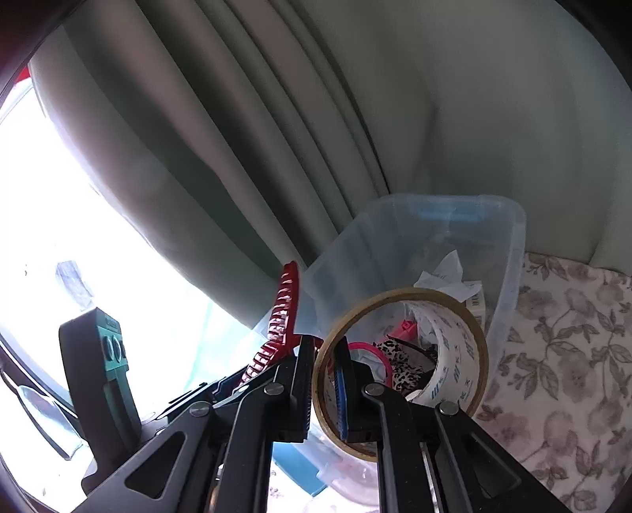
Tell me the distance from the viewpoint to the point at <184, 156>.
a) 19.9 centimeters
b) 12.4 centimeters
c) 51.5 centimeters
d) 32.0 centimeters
a) 19.9 centimeters
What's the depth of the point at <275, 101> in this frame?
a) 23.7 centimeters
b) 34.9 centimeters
a) 23.7 centimeters
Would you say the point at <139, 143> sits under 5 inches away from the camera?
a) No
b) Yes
a) No
